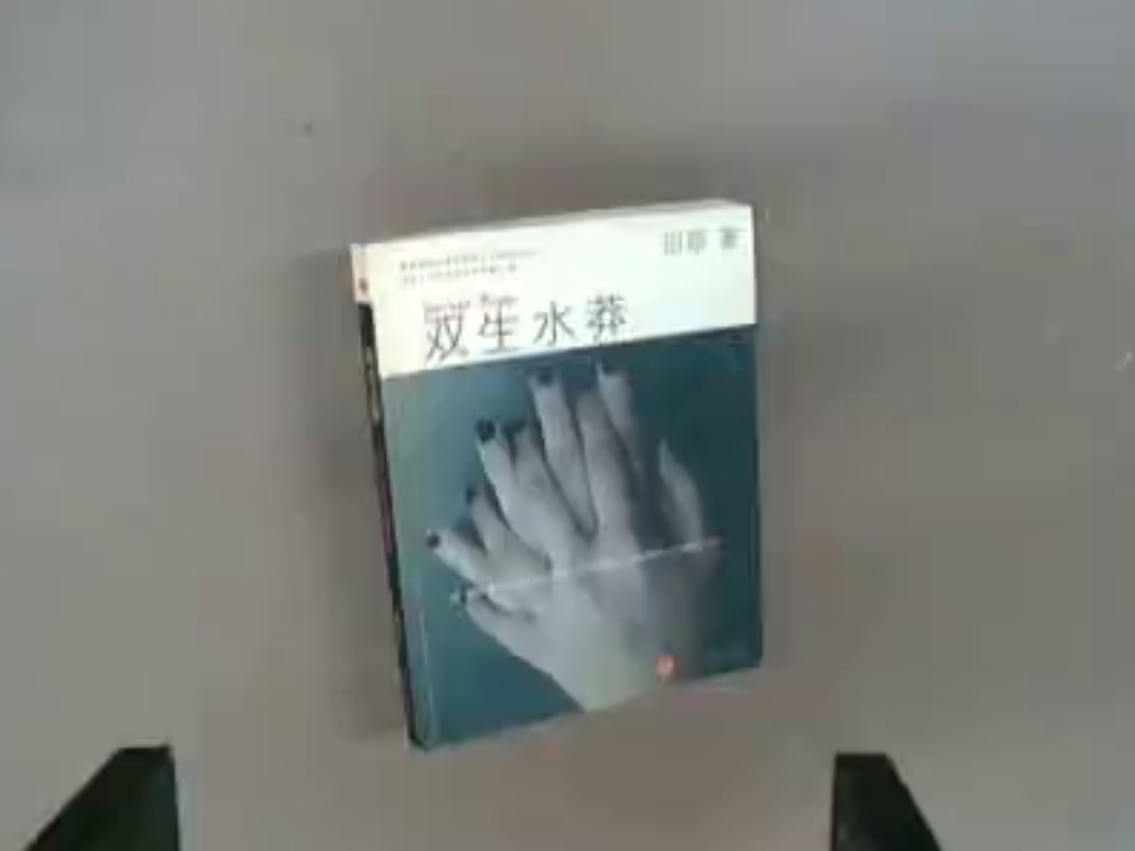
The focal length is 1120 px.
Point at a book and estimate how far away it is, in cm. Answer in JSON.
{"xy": [560, 362], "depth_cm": 44.7}
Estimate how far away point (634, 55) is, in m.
0.451
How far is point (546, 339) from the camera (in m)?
0.442
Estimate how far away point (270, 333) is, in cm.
44.7
